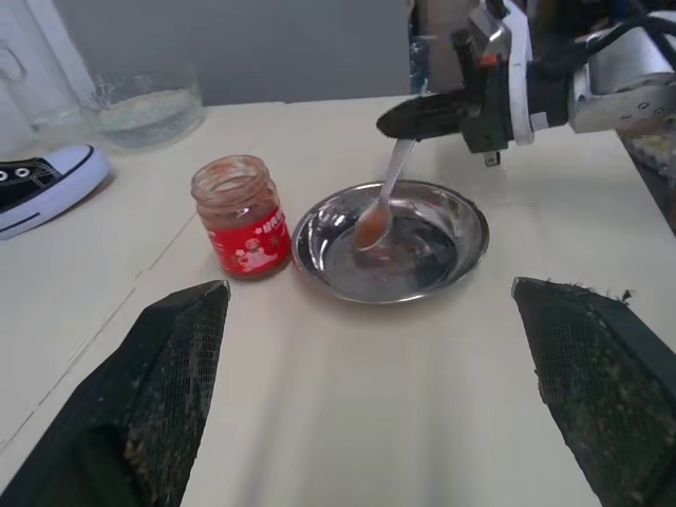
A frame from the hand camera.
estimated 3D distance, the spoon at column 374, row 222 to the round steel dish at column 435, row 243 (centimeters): 5.1
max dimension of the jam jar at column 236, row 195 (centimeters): 9.0
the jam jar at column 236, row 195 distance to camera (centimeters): 27.3
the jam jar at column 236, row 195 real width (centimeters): 5.2
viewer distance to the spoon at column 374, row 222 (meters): 0.330
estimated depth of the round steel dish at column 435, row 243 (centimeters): 30.8
